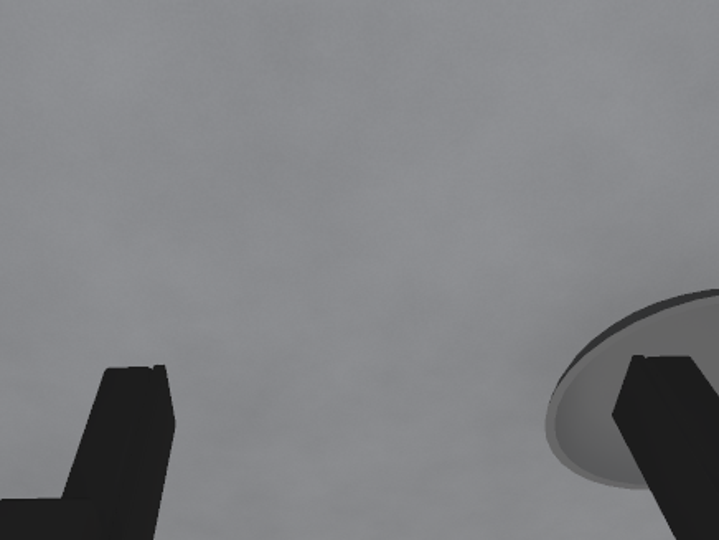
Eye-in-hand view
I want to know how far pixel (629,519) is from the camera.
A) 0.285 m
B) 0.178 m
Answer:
A) 0.285 m
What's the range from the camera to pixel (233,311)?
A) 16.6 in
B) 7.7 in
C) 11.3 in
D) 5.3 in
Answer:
B) 7.7 in
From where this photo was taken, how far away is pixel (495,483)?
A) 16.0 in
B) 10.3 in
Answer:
B) 10.3 in
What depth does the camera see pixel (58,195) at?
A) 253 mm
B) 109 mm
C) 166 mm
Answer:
C) 166 mm
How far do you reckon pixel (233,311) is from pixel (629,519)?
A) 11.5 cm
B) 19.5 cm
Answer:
B) 19.5 cm
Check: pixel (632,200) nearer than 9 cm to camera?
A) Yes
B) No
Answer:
B) No
